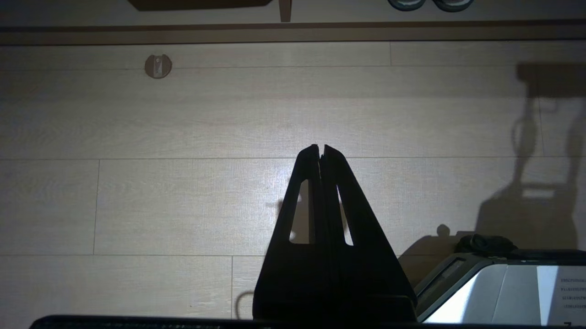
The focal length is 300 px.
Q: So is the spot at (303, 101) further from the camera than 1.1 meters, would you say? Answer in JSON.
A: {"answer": false}
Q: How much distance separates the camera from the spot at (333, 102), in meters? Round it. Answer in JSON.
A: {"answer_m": 0.62}
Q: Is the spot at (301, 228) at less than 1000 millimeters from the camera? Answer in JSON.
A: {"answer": true}
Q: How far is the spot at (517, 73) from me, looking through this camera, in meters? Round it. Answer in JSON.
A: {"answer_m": 0.62}
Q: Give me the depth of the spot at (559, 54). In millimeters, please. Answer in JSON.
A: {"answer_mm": 621}
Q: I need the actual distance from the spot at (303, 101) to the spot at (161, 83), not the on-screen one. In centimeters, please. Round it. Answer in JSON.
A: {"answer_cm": 31}
